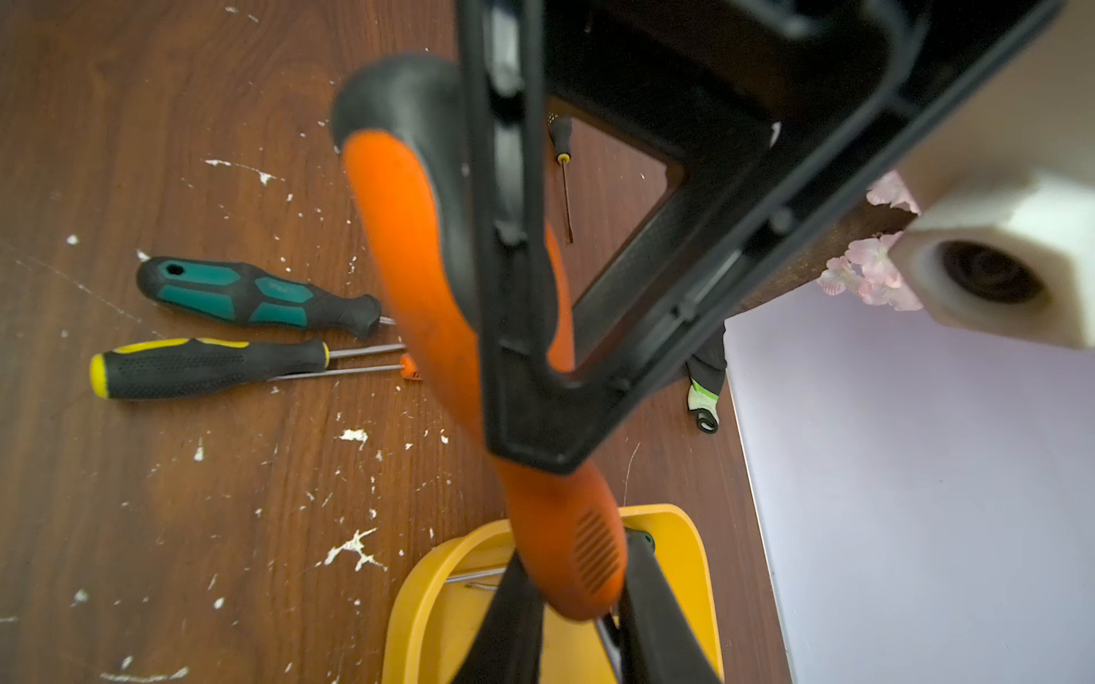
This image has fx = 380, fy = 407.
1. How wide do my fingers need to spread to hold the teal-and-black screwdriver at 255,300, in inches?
About 1.2 in.
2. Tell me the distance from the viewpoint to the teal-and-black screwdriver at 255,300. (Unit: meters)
About 0.211 m.
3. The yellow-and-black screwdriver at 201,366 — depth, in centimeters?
About 18.7 cm.
